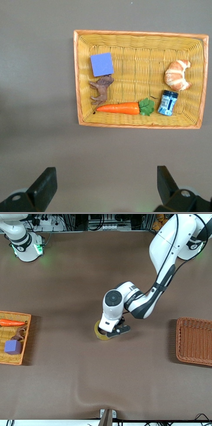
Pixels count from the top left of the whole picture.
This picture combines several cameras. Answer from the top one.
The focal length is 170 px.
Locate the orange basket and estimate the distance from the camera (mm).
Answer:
(142, 34), 472 mm

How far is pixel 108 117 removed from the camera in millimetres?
562

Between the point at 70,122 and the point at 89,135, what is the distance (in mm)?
83

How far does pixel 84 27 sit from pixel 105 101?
248 mm

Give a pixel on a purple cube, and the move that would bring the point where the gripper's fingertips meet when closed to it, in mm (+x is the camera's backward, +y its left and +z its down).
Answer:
(102,64), offset (-336, 12, -180)

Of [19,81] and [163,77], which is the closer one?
[163,77]

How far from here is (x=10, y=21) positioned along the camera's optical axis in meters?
0.563

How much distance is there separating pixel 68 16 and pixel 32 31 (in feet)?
0.420

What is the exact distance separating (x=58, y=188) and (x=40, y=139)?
7.74 inches

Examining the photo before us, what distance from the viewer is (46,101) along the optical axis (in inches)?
23.57

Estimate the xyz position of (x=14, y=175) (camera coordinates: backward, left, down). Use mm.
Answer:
(-654, 336, 258)

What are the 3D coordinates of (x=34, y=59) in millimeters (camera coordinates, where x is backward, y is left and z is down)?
(-578, 234, -152)

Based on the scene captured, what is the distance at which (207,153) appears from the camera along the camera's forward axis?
59.3 cm

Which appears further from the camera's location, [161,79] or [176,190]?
[161,79]

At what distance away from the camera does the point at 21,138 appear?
62.7cm

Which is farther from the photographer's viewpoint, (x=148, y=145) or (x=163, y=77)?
(x=148, y=145)

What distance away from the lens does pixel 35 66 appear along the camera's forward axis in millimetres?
582

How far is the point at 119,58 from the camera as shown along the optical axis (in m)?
0.553

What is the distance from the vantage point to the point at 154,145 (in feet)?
1.968
